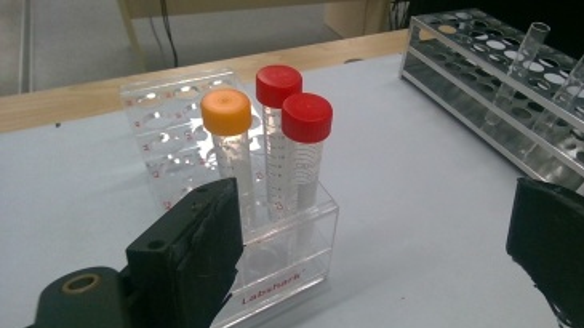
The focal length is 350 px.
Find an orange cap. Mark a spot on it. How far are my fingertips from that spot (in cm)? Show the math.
Where the fingertips would meet: pixel (370, 198), depth ≈ 11.2 cm
Orange cap: pixel (224, 104), depth ≈ 14.4 cm
Forward = object depth − fingertip depth = 14.4 − 11.2 = 3.2 cm
Right of the fingertips ≈ -5.8 cm
Down from the fingertips ≈ -3.8 cm
Total distance = √(forward² + right² + down²) = √(3.2² + (-5.8)² + (-3.8)²) = 7.6 cm
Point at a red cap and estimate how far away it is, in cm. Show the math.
Position in the image: (279, 77)
Edge pixels: (256, 87), (301, 87)
Apparent span = 301 − 256 = 45 px
Physical span ≈ 2.0 cm
Distance from the camera = focal length × physical span ÷ apparent span = 350 × 2.0 ÷ 45 = 15.6 cm
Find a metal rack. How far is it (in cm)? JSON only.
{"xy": [583, 156], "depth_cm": 27.2}
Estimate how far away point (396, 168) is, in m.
0.312
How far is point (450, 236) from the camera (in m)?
0.266
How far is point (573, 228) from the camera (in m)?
0.077
